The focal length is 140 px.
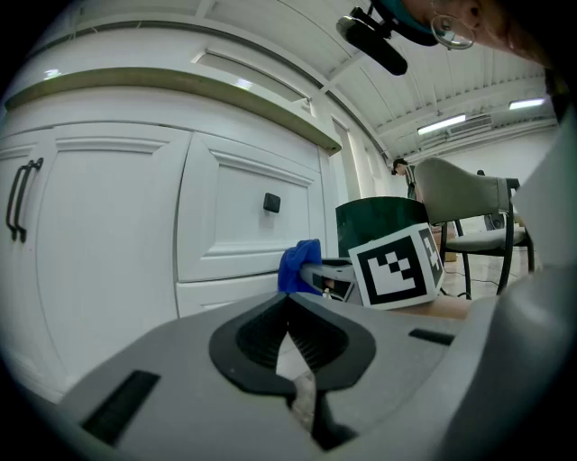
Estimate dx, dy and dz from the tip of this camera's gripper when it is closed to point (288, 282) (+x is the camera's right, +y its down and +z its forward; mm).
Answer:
(-3, 35, 100)

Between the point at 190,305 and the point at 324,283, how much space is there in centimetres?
18.0

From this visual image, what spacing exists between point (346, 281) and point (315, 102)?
240.5 cm

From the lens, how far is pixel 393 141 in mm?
2473

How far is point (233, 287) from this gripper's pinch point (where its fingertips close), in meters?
0.113

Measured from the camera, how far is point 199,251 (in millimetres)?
160

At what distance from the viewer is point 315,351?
6.9 cm

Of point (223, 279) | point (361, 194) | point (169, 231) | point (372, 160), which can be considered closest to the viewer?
point (169, 231)

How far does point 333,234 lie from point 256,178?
225 mm

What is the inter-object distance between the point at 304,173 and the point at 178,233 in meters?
0.264

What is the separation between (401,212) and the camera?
0.565 metres

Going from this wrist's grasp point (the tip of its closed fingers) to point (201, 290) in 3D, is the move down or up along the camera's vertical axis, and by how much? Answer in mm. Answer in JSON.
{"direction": "down", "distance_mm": 30}

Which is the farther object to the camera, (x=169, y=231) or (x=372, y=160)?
(x=372, y=160)

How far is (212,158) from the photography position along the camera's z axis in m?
0.179

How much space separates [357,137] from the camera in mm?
2209

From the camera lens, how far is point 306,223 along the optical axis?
0.289m

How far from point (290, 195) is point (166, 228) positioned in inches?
8.55

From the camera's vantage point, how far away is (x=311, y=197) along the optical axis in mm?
301

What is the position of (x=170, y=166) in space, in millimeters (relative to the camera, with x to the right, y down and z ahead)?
(-158, -84, 144)

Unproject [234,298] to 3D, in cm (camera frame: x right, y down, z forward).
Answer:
(-7.4, 10.3, 17.7)

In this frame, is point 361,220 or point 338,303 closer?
point 338,303

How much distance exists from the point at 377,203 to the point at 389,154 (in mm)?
3829

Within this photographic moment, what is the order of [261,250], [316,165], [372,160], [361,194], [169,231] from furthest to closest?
[372,160], [361,194], [316,165], [261,250], [169,231]

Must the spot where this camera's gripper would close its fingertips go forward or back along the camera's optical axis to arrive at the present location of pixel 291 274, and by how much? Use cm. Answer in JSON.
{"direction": "forward", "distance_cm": 10.2}

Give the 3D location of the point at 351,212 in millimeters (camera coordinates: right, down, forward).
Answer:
(390, -92, 767)

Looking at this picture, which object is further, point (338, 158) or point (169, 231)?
point (338, 158)

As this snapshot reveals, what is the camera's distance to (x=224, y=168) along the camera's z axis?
0.193 meters
